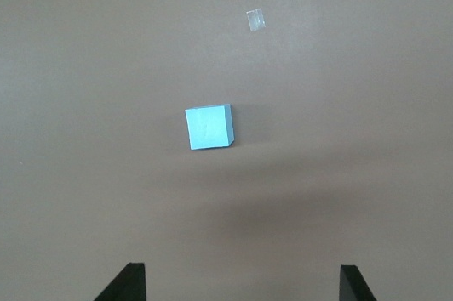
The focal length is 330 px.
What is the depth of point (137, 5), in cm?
51.4
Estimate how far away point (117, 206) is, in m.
0.585
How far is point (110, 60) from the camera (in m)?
0.533
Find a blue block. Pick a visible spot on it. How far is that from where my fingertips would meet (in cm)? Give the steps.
Where the fingertips would meet: at (244, 271), depth ≈ 16.4 cm
Blue block: at (208, 122), depth ≈ 49.8 cm
Ahead = object depth - fingertip depth = 49.8 - 16.4 = 33.4 cm
Right of the fingertips ≈ -7.5 cm
Down from the fingertips ≈ -9.9 cm
Straight-line distance = sqrt(ahead^2 + right^2 + down^2) = sqrt(33.4^2 + (-7.5)^2 + (-9.9)^2) = 35.6 cm
